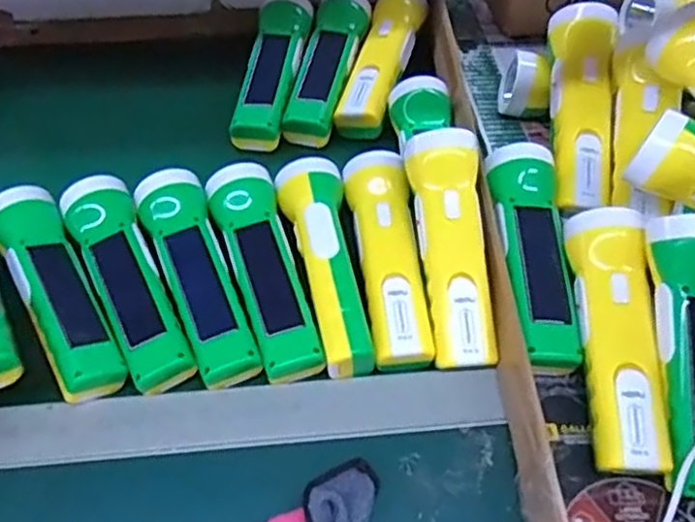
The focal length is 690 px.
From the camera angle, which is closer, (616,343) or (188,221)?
(616,343)

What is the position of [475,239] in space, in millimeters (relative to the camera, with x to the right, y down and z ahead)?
(89, -15, 490)

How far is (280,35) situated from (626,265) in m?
0.376

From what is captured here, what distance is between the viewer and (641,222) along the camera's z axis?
1.529ft

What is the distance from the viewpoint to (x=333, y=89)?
2.033 feet

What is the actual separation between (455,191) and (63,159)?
0.450 metres

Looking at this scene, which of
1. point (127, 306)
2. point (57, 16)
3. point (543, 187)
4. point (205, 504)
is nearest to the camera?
point (205, 504)

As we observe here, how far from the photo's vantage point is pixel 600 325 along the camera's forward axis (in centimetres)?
46.0

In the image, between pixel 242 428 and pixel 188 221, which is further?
pixel 188 221

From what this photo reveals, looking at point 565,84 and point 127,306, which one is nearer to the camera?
point 127,306

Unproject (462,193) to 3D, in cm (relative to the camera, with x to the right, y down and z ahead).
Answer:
(8.2, -4.8, 49.9)

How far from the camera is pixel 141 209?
51.7cm

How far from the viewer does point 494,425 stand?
46.4 cm

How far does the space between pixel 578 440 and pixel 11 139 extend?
613 mm

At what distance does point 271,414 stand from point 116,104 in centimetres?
42.4

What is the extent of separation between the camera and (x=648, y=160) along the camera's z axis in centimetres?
45.4

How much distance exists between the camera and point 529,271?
1.591 feet

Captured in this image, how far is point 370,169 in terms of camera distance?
1.793ft

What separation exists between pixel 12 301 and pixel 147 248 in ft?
0.333

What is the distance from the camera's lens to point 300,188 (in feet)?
1.726

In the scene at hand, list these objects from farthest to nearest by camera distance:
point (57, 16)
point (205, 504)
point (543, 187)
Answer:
point (57, 16) > point (543, 187) > point (205, 504)

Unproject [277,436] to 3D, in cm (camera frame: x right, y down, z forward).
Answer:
(-4.6, 11.4, 45.0)

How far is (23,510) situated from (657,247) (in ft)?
1.391
